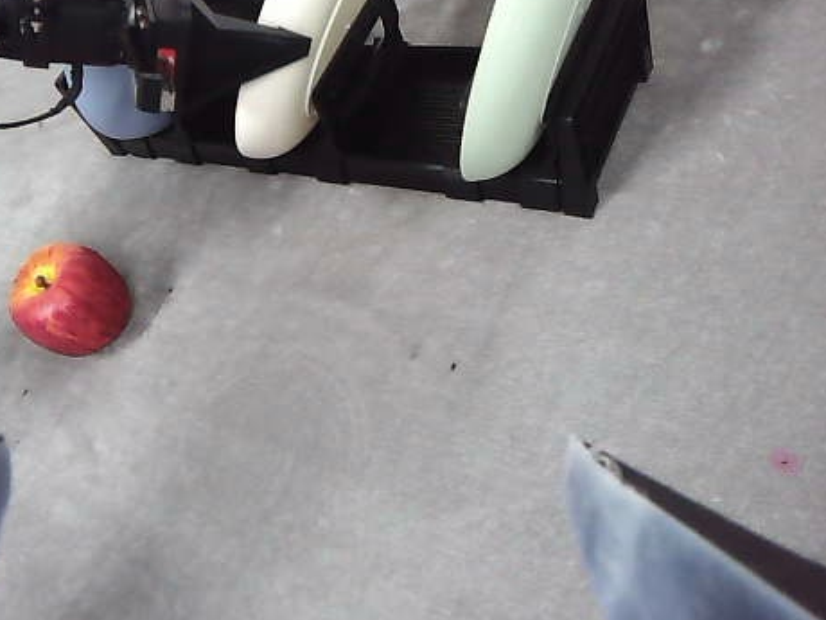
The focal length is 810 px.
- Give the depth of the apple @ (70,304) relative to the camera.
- About 50 centimeters
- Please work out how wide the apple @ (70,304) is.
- About 8 centimeters
